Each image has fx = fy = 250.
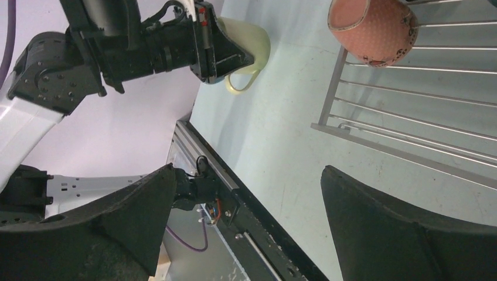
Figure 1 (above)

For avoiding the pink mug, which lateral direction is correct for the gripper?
Left
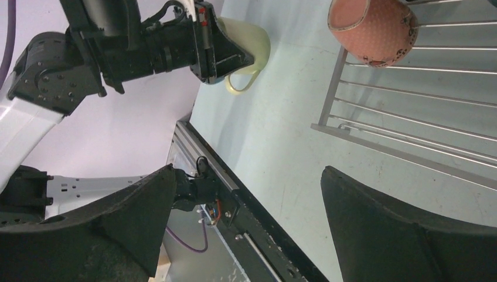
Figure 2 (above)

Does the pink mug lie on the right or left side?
Right
